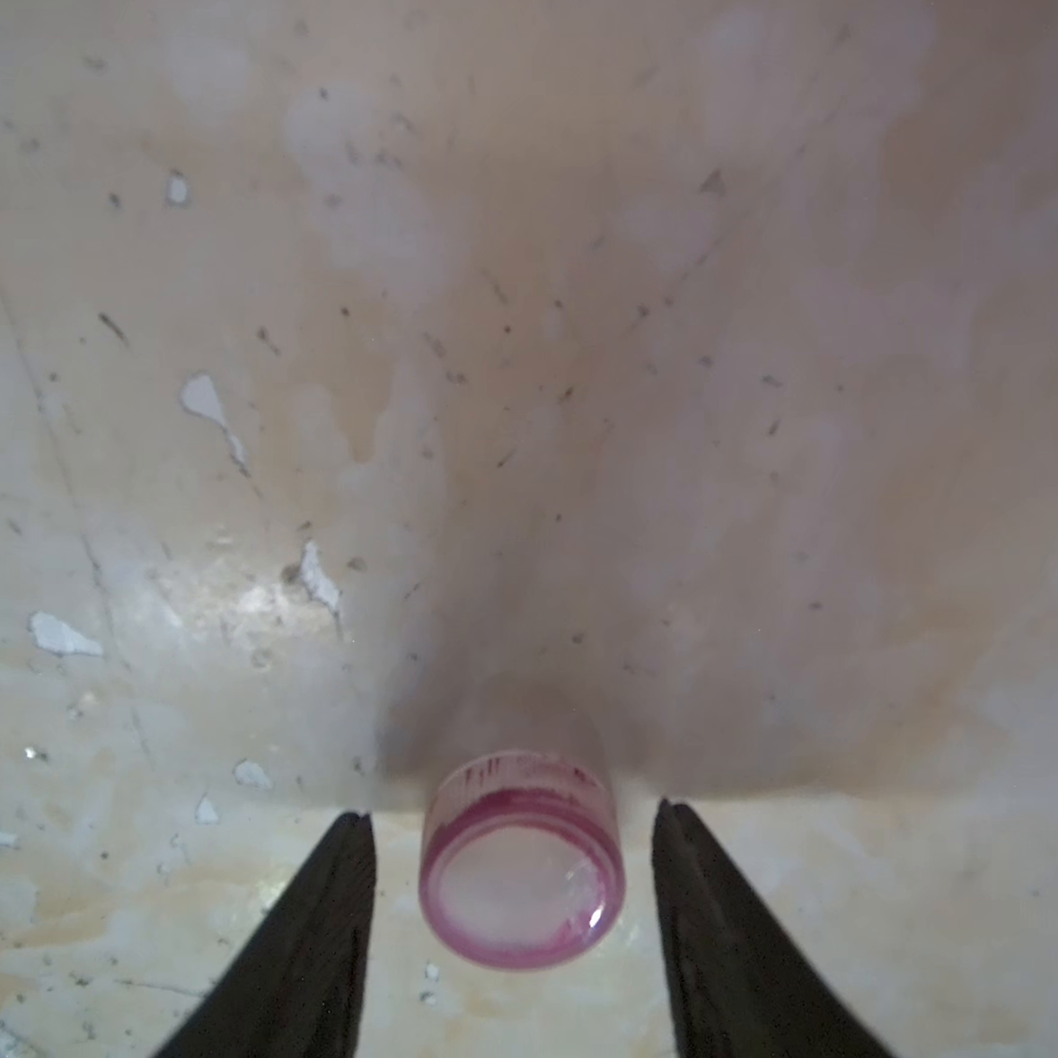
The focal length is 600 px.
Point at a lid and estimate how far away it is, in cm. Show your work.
Pixel: (521, 879)
Edge pixels: (420, 860), (623, 860)
Apparent size = 623 - 420 = 203 px
Actual size ~ 3.1 cm
Depth = focal length * actual size / apparent size = 600 * 3.1 / 203 = 9.2 cm
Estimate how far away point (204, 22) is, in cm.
6.7
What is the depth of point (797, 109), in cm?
7.1
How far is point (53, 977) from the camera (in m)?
0.112
